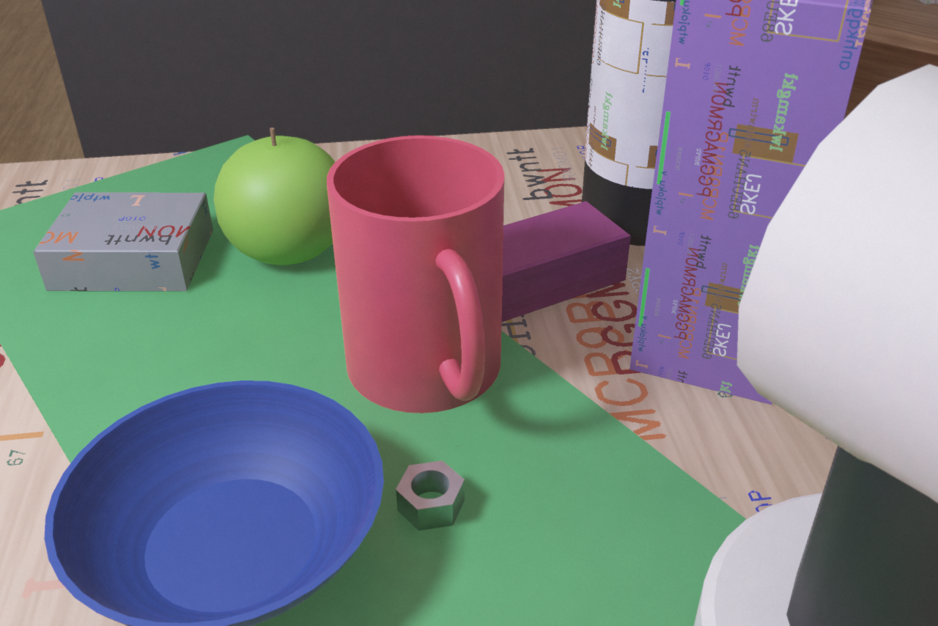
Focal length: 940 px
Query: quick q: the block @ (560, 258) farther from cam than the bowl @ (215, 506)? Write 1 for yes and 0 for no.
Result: 1
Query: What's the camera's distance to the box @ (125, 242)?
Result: 0.530 meters.
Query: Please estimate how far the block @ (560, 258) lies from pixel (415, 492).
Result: 0.162 meters.
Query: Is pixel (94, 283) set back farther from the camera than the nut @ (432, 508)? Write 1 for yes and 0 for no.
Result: 1
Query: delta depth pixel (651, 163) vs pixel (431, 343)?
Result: 0.113 meters.
